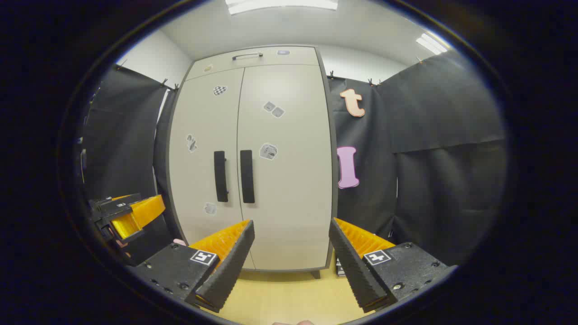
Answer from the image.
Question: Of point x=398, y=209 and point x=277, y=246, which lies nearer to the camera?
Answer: Going with point x=277, y=246.

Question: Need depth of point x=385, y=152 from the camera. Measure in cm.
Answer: 88.6 cm from the camera.

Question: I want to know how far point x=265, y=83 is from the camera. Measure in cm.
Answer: Around 37.3 cm.

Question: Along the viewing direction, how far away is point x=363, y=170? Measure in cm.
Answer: Approximately 87.5 cm.

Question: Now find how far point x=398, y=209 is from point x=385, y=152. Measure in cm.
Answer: My estimate is 52.4 cm.

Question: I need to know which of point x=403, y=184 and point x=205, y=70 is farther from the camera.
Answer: Point x=403, y=184 is further.

